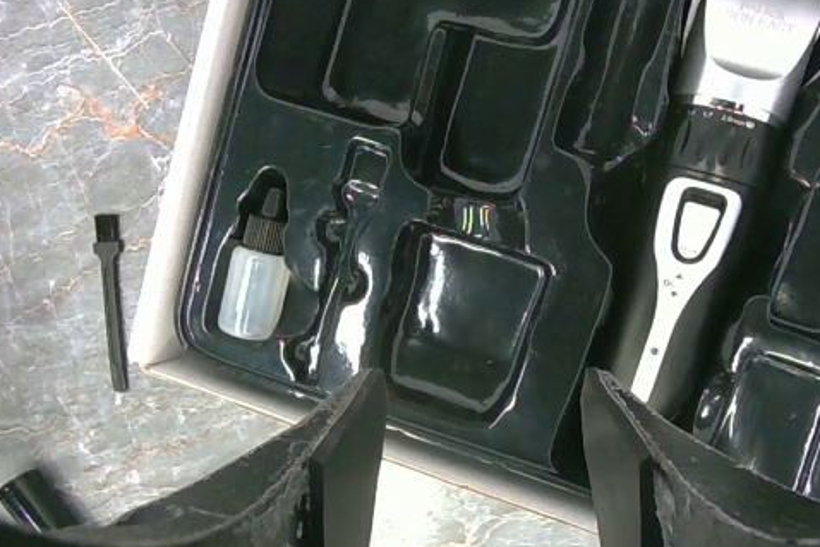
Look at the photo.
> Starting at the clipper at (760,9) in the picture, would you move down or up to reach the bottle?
down
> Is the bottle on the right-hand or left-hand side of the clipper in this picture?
left
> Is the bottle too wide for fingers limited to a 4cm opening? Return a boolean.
False
